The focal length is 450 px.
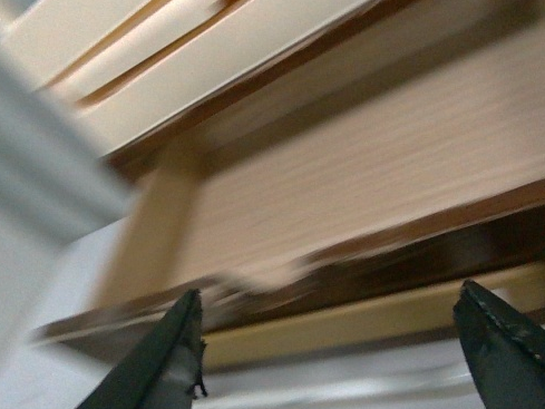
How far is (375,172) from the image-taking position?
1.014ft

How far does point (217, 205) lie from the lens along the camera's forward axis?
0.401m

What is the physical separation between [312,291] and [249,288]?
0.027 meters

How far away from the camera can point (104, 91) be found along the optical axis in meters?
0.322

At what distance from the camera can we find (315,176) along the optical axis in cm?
34.6

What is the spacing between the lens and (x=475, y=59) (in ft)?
0.993

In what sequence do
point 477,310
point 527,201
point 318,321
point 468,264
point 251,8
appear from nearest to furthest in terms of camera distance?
point 477,310 → point 527,201 → point 468,264 → point 318,321 → point 251,8

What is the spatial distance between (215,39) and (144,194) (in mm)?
159

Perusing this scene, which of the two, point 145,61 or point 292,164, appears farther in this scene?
point 292,164

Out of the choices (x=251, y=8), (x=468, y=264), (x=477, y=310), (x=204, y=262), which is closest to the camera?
(x=477, y=310)

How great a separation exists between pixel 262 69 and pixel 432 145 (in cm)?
12.1

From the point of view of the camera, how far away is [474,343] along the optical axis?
0.092 meters

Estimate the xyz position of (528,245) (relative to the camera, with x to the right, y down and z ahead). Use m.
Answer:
(0.081, 0.013, 0.140)

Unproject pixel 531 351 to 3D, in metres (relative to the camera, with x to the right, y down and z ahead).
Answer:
(0.044, 0.025, 0.075)

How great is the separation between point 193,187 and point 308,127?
4.74 inches

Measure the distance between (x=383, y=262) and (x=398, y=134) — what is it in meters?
0.181

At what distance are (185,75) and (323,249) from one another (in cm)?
17.6

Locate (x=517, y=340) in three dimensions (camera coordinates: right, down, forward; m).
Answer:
(0.043, 0.024, 0.078)

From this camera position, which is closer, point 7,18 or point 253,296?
point 253,296

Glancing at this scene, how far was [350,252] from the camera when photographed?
159mm

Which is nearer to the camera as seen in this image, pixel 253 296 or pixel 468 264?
pixel 468 264

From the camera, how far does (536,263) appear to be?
5.74 inches

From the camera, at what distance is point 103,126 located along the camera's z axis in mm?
335
